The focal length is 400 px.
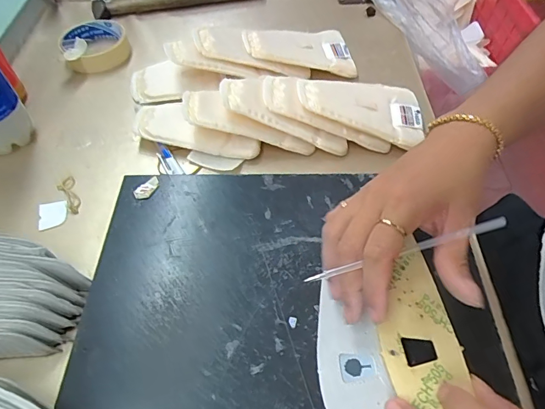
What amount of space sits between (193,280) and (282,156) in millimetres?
167

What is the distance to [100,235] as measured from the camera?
369mm

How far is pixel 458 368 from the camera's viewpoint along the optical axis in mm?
257

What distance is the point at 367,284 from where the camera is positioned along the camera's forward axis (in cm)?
24.4

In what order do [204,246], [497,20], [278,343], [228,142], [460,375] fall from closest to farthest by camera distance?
[460,375], [278,343], [204,246], [228,142], [497,20]

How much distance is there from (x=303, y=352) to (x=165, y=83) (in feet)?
1.149

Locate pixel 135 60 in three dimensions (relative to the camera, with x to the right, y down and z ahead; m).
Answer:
(-0.178, -0.187, 0.526)

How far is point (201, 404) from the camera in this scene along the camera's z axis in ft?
0.862

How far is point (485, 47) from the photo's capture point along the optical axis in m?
1.013

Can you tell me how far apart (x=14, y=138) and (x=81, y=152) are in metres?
0.072

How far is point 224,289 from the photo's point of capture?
1.019ft

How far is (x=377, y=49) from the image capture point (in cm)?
53.1

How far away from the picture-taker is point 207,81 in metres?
0.495

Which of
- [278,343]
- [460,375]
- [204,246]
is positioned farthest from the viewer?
[204,246]

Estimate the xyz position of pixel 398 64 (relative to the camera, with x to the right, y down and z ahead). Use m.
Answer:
(0.159, -0.178, 0.511)

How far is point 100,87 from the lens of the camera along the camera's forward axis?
505 millimetres

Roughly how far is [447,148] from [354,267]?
10.2 cm

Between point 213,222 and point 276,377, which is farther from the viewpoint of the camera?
point 213,222

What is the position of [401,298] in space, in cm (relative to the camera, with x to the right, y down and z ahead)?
(8.9, 6.5, 27.9)

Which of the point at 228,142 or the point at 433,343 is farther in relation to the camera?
the point at 228,142

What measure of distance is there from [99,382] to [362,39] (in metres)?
0.494

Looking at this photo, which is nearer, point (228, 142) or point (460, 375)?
point (460, 375)

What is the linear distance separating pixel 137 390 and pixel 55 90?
1.298 ft
